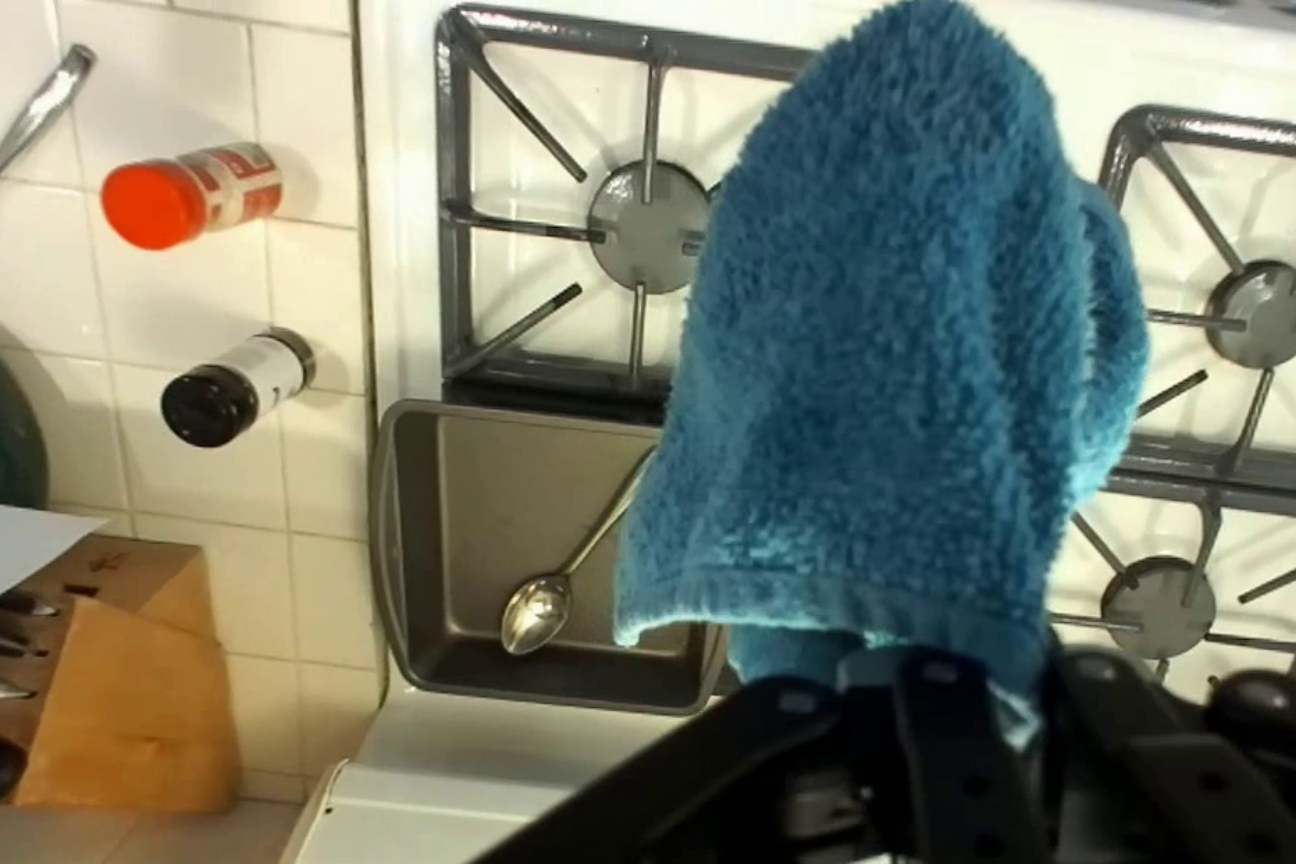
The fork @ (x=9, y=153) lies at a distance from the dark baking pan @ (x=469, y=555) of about 0.37 m.
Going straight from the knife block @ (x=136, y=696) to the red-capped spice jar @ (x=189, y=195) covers 0.34 m.
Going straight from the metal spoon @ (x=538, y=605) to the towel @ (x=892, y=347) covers 0.62 m.
